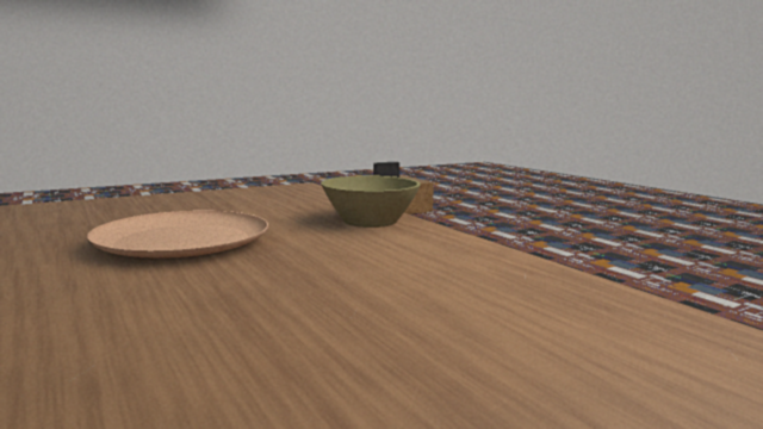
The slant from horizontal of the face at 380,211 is 58°.
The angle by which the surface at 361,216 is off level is 56°.
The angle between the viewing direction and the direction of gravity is 78°.
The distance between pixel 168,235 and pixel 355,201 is 7 in.
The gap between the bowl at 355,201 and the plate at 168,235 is 3 in.
